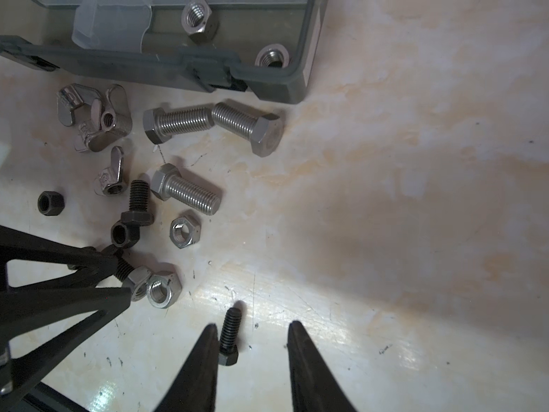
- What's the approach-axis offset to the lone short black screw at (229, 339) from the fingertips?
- The lone short black screw at (229, 339) is 4.7 cm ahead.
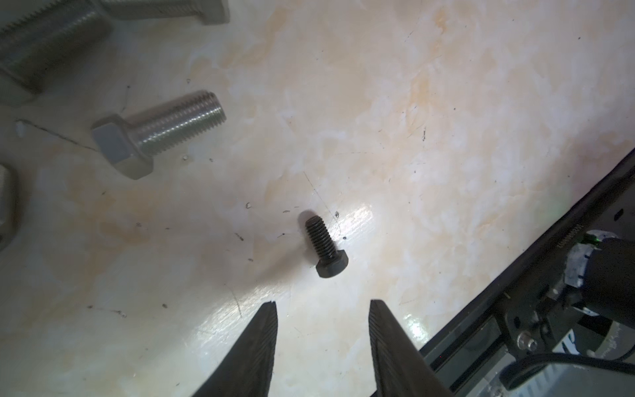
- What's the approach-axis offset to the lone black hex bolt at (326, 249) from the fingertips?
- The lone black hex bolt at (326, 249) is 4.1 cm ahead.
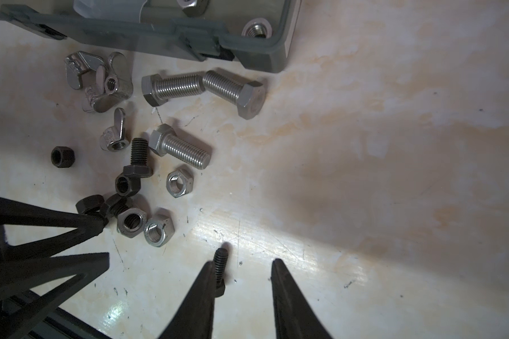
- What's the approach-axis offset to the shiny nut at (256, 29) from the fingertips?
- The shiny nut at (256, 29) is 11.0 cm ahead.
